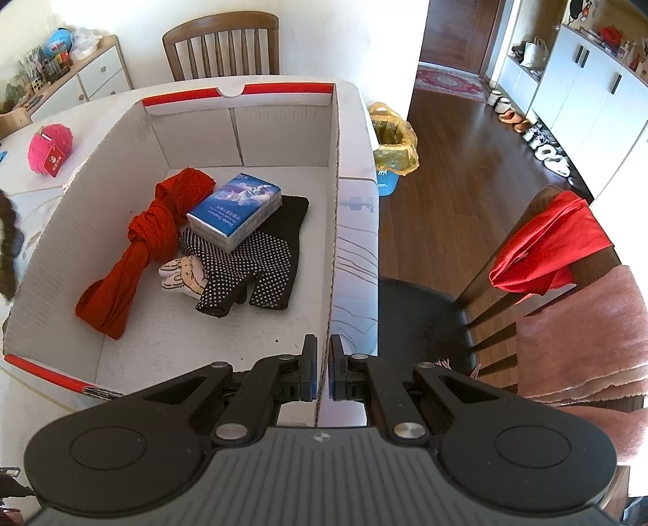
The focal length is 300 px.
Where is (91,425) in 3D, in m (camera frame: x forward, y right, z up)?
(0.044, -0.049, -0.033)

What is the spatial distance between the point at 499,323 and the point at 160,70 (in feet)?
5.556

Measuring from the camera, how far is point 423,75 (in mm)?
2024

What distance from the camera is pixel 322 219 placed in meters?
0.286

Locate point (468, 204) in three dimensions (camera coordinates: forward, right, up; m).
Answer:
(1.299, 0.705, 0.314)

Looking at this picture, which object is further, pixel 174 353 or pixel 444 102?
pixel 444 102

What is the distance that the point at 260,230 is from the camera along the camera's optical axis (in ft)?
0.876

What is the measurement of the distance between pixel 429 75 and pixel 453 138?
0.954 meters

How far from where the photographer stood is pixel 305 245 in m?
0.270

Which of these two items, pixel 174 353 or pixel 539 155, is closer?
pixel 174 353

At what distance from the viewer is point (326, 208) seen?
0.293 m

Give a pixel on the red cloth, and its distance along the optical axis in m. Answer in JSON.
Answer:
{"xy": [150, 238], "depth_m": 0.225}

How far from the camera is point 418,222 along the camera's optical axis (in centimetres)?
122.8

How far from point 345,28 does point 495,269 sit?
3.349 ft

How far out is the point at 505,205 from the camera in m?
1.314

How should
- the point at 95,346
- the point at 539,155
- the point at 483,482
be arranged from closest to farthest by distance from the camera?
the point at 483,482 → the point at 95,346 → the point at 539,155

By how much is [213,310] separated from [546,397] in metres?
0.412

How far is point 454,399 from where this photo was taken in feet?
0.203
